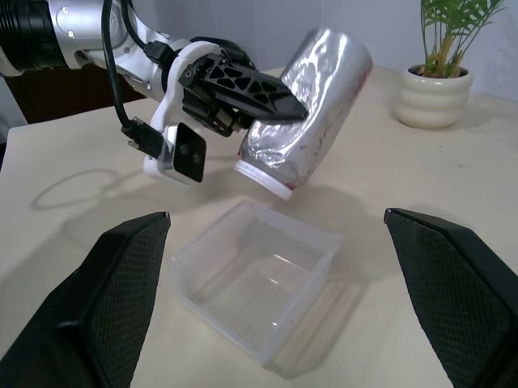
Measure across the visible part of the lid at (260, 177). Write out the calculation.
Actual span: about 4.4 cm
Opposite edges: (237, 163), (290, 195)
Span in pixels = sqrt((290 - 237)^2 + (195 - 163)^2) = 62 px
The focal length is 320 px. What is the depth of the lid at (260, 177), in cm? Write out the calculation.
Depth = focal length * actual span / span in pixels = 320 * 4.4 / 62 = 22.7 cm
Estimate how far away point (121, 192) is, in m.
0.401
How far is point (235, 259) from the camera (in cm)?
31.1
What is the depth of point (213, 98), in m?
0.246
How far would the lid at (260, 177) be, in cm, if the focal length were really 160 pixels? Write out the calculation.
Depth = focal length * actual span / span in pixels = 160 * 4.4 / 62 = 11.4 cm
